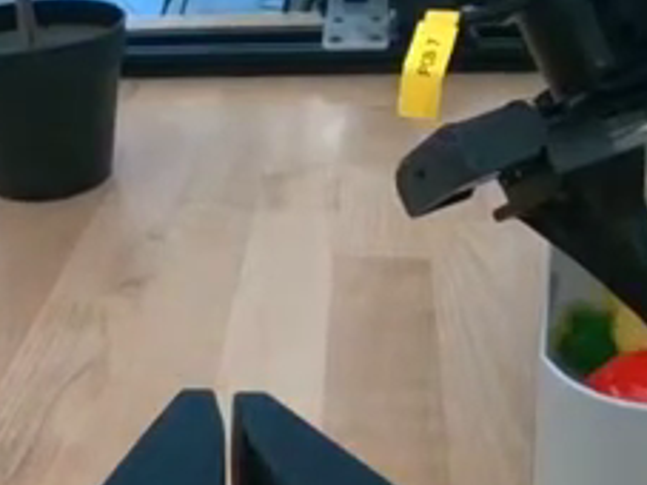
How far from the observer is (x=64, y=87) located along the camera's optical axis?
505mm

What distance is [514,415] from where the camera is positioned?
1.251 feet

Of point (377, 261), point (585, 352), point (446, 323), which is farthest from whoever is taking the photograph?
point (377, 261)

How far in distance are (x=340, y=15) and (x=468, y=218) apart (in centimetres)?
32.1

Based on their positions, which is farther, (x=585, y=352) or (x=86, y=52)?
(x=86, y=52)

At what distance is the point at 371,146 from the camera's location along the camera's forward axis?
0.62 metres

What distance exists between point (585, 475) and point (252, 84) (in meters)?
0.50

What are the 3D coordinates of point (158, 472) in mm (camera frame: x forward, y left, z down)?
(81, 15, 21)

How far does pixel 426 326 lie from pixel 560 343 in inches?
2.56

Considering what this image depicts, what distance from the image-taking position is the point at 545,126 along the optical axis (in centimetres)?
32.3

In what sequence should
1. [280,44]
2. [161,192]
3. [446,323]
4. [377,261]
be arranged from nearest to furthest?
[446,323], [377,261], [161,192], [280,44]

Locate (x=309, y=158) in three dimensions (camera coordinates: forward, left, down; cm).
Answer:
(60.0, 1.2, -5.3)

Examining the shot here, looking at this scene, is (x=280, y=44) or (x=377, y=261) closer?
(x=377, y=261)

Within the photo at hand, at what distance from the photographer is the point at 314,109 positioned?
2.216 feet

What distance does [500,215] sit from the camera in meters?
0.34

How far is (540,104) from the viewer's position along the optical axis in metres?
0.34

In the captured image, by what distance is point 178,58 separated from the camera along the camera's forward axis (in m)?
0.74

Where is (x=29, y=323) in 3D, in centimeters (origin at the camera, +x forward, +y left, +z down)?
(43.0, 14.3, 3.9)

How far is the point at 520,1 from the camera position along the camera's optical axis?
1.146 feet

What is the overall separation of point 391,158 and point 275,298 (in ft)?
0.58

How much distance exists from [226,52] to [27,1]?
22.6 cm

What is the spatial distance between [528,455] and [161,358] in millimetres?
158

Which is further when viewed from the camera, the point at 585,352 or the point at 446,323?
the point at 446,323
